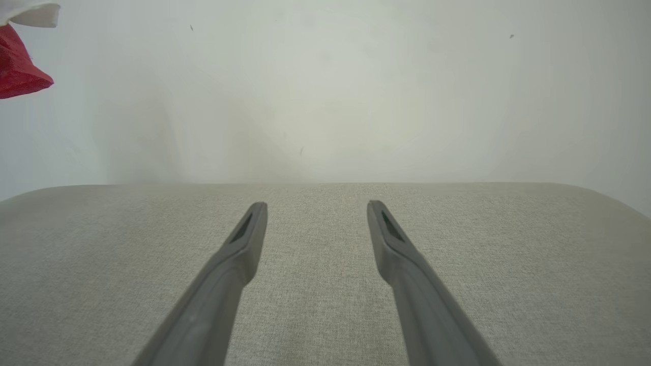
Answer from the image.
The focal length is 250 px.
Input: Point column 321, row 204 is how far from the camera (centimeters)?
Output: 33 centimeters
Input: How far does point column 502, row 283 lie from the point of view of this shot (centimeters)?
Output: 20 centimeters
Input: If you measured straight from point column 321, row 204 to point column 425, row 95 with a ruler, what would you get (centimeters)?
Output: 32 centimeters
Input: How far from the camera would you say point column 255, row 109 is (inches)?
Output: 20 inches
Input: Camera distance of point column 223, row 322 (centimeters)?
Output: 7 centimeters
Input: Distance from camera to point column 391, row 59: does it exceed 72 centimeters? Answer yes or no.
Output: no
